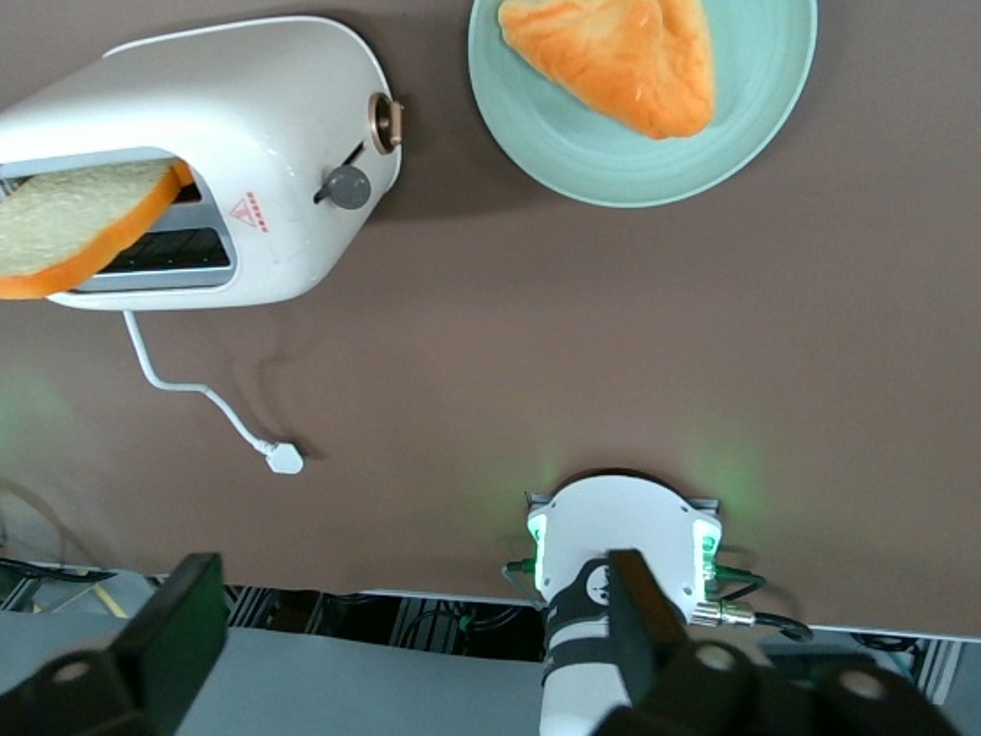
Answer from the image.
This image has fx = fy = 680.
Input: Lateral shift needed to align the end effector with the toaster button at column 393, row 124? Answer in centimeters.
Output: left 3.7 cm
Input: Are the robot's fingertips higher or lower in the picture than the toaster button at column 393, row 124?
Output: lower
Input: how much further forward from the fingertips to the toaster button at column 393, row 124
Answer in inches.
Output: 11.8 in
